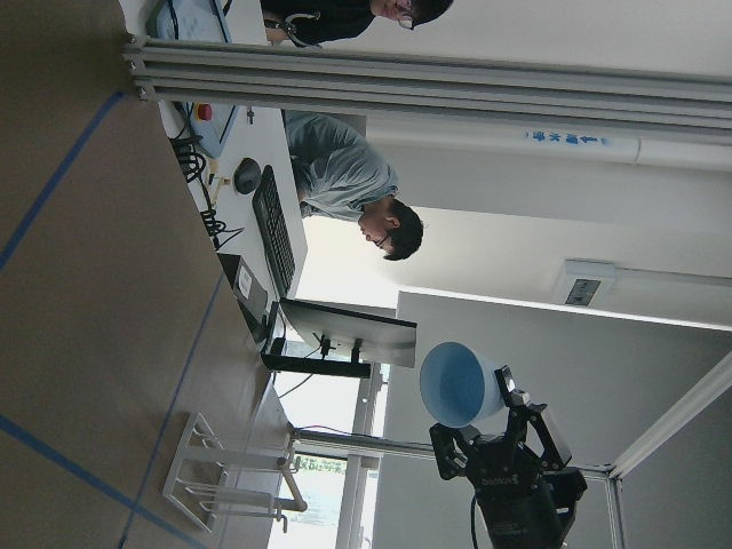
Input: need width of the cup
Measure in centimetres. Just the number.
Output: 8.5
Input: How far is the cup from me, looking through this camera? Measure in centimetres. Just the number.
Output: 59.6
